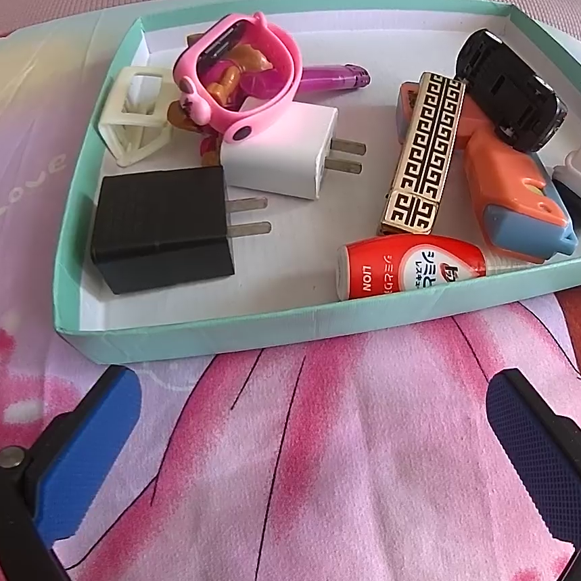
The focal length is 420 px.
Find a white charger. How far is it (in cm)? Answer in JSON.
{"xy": [285, 159], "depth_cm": 16.3}
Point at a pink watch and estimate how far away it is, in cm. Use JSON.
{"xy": [233, 30], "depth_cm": 16.4}
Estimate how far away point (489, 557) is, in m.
0.098
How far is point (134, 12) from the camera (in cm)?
31.4
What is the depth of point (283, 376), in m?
0.139
